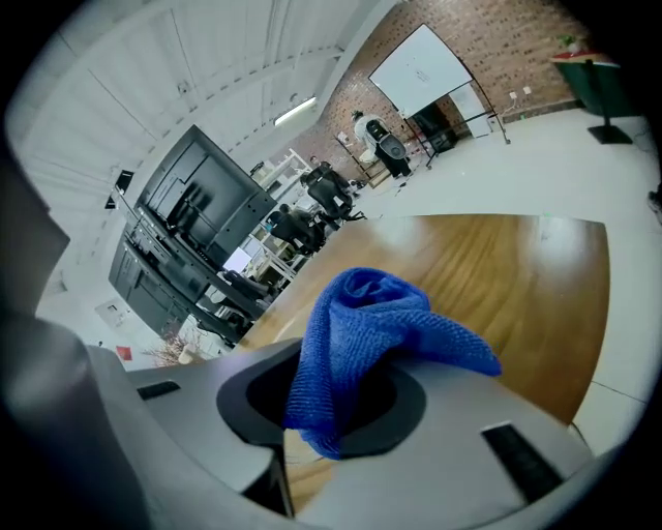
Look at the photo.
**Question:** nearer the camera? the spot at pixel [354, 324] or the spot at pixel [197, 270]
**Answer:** The spot at pixel [354, 324]

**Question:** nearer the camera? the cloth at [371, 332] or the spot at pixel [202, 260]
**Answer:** The cloth at [371, 332]

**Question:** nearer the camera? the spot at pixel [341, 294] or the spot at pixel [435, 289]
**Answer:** The spot at pixel [341, 294]

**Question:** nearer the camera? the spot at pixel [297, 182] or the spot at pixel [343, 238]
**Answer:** The spot at pixel [343, 238]

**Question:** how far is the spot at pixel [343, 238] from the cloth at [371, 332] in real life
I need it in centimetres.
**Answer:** ~40.8cm

